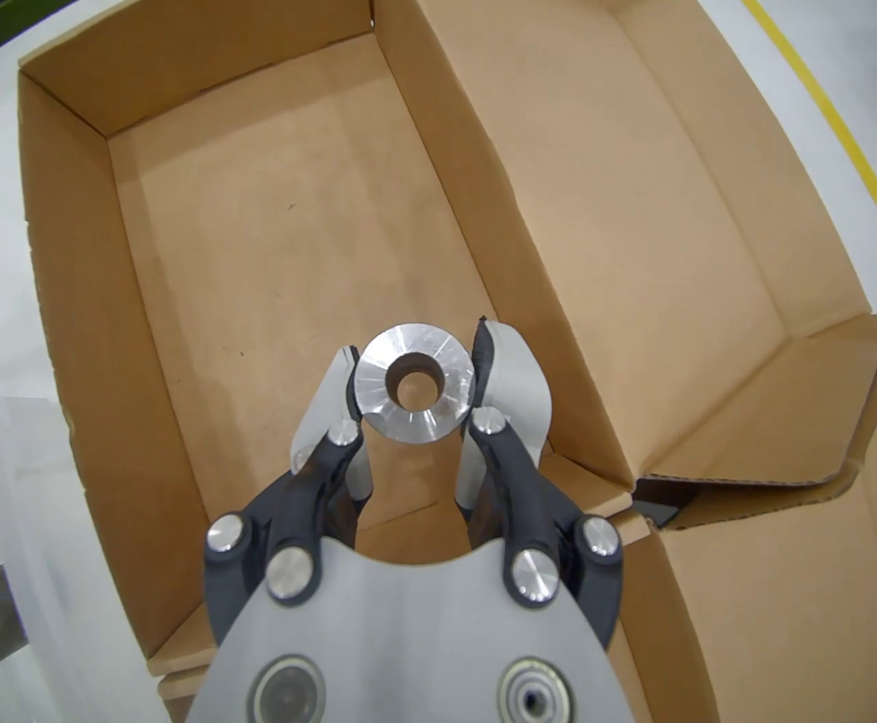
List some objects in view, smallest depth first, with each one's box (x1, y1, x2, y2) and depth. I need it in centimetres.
- brown cardboard box: [158, 503, 719, 723]; 15.4 cm
- brown cardboard box: [20, 0, 877, 674]; 20.5 cm

